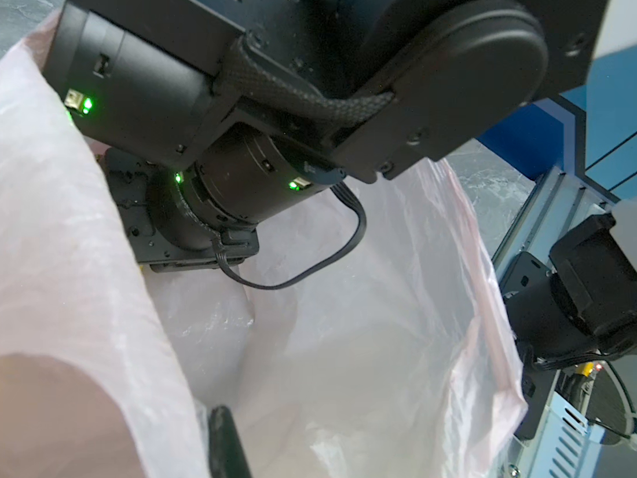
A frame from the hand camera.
From the lens, the surface at (215, 50) is about 10.9 centimetres away.
Out of the surface at (502, 114) and the surface at (274, 201), the one further from the camera is the surface at (274, 201).
The camera is separated from the surface at (28, 168) by 7.1 centimetres.
